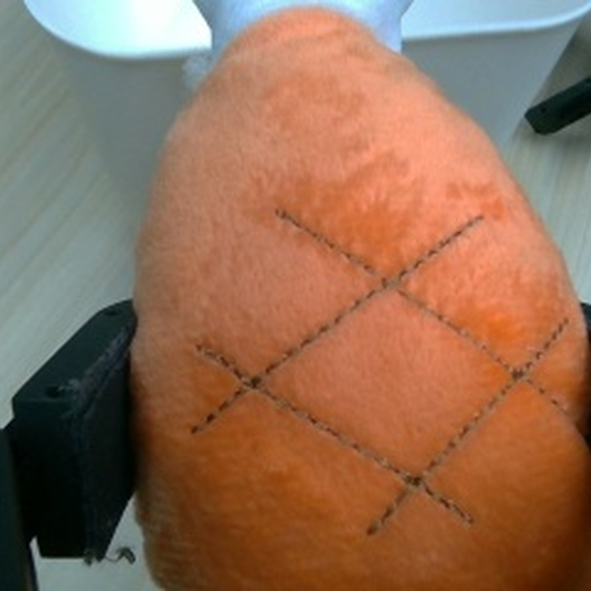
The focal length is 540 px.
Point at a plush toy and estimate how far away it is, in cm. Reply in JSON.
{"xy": [363, 363], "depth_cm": 6.7}
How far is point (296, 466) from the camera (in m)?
0.065
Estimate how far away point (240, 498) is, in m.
0.067
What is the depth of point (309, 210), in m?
0.070
